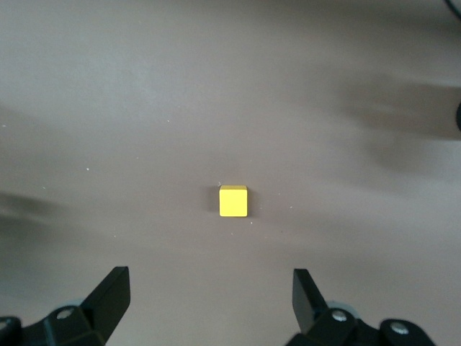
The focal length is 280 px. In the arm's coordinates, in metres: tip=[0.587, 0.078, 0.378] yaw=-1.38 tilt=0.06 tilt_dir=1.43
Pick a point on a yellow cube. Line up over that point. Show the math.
Yellow cube: at (233, 194)
Going straight down, the gripper lands at: (235, 188)
Gap right in the picture ≈ -0.004 m
Gap up in the picture ≈ -0.009 m
Picture right, in the arm's axes = (cos(yaw), sin(yaw)) = (cos(-1.38), sin(-1.38)) = (0.190, -0.982)
Picture up, in the arm's axes = (-sin(yaw), cos(yaw)) = (0.982, 0.190)
Move = gap right * picture right + gap up * picture up = -0.004 * (0.190, -0.982) + (-0.009) * (0.982, 0.190) = (-0.010, 0.002) m
New position = tip + move = (0.587, 0.078) + (-0.010, 0.002) = (0.577, 0.080) m
Distance to move = sqrt((-0.010)^2 + 0.002^2) = 0.010 m
Lined up already (within 0.02 m)? 0.010 < 0.02, so yes
